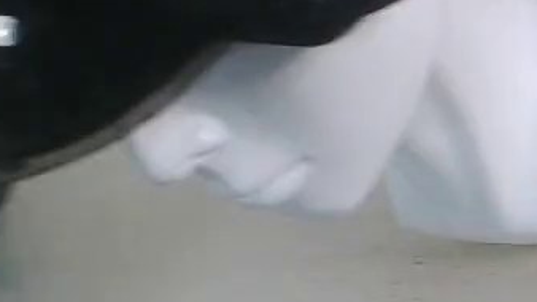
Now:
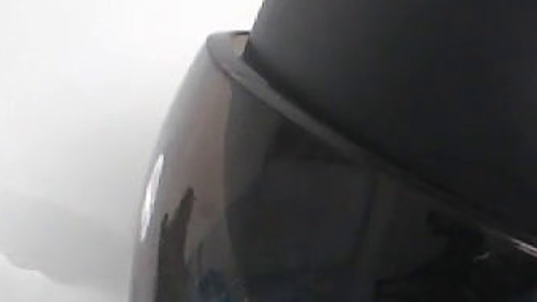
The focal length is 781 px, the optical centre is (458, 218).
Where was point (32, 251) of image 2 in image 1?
out of view
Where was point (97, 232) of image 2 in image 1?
out of view
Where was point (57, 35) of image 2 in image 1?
out of view
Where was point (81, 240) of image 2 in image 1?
out of view
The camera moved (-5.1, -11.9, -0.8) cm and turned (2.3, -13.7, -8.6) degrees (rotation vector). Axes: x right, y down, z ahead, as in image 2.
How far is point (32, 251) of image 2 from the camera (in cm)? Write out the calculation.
Same point in image 1: out of view, so can't triangulate
Estimated depth: about 100.5 cm
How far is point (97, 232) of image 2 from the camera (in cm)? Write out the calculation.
Same point in image 1: out of view, so can't triangulate
Estimated depth: about 103.3 cm
